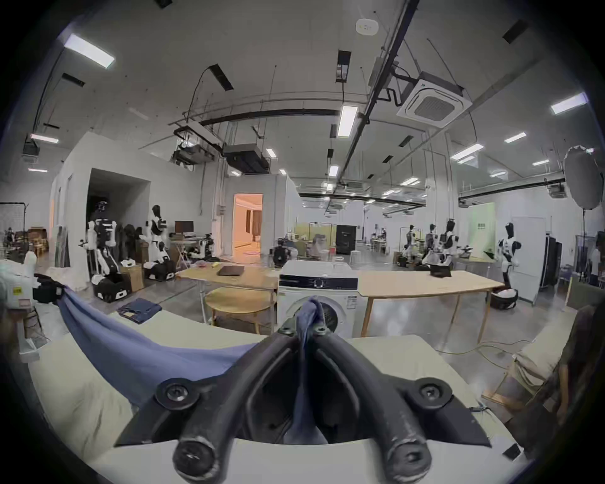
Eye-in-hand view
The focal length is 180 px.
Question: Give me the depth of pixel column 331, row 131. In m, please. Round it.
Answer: It's roughly 6.2m from the lens.

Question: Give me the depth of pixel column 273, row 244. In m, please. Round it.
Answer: It's roughly 6.2m from the lens.

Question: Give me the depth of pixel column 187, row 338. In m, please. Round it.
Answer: It's roughly 0.7m from the lens.

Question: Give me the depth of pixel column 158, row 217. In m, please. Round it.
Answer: It's roughly 2.9m from the lens.

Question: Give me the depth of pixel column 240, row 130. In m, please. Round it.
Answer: It's roughly 5.8m from the lens.

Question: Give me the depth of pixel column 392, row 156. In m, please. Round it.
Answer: It's roughly 7.4m from the lens.

